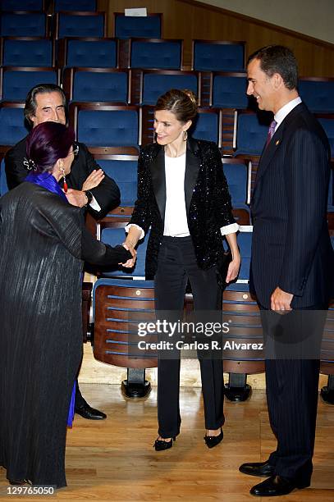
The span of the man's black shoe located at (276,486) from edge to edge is 0.09 m.
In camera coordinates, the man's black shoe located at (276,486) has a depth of 4.84 m.
